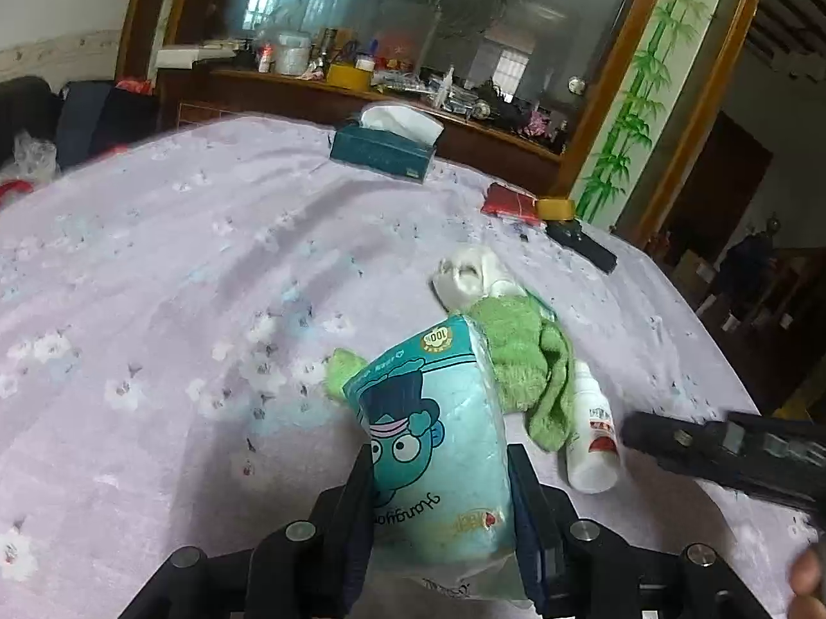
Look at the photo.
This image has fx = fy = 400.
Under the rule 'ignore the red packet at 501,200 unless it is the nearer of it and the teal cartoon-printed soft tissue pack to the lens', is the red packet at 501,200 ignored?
Yes.

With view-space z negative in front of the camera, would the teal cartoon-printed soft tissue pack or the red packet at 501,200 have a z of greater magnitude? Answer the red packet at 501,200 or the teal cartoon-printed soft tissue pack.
The red packet.

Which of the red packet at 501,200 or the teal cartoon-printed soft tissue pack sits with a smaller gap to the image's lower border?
The teal cartoon-printed soft tissue pack.

